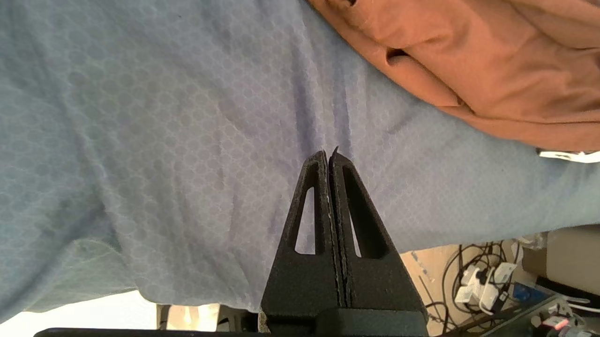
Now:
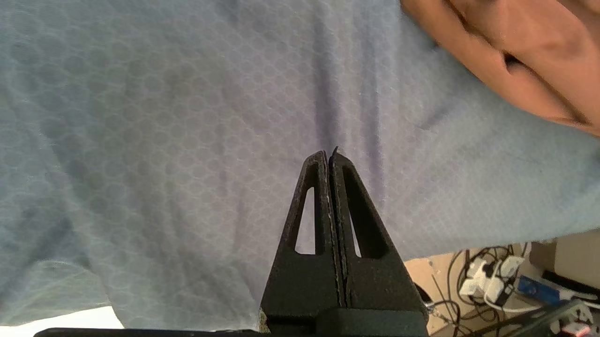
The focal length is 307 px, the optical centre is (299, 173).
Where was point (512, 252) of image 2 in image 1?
[504, 258]
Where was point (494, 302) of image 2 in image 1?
[489, 309]
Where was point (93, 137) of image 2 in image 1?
[120, 140]
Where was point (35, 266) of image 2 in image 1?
[71, 244]
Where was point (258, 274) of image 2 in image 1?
[250, 260]
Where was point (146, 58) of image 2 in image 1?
[159, 79]
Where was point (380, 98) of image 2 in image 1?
[350, 108]
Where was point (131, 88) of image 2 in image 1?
[149, 102]
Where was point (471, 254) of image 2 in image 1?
[464, 262]
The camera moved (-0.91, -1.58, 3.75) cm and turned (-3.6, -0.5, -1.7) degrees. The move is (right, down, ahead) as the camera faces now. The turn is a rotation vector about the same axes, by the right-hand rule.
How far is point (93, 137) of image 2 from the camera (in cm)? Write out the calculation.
In image 1: (120, 140)
Lens distortion: small
With the camera's turn undone = (120, 140) rotated by (3.6, 0.5, 1.7) degrees = (123, 115)
Parallax in x = 123 - 93 = 30 px
Pixels from centre = 123 - 299 = -176 px
Depth = (focal length · move right - pixels from centre · move ahead) / parallax = (307 · (-0.91) - (-176) · 3.75) / 30 = (-279.37 - (-660)) / 30 = 380.63 / 30 = 12.7 cm
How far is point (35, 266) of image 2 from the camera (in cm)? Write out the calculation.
In image 1: (71, 244)
Lens distortion: small
With the camera's turn undone = (71, 244) rotated by (3.6, 0.5, 1.7) degrees = (76, 217)
Parallax in y = 217 - 266 = -49 px
Pixels from centre = 217 - 173 = 44 px
Depth = (focal length · move down - pixels from centre · move ahead) / parallax = (307 · (-1.58) - 44 · 3.75) / (-49) = (-485.06 - 165) / (-49) = -650.06 / (-49) = 13.3 cm
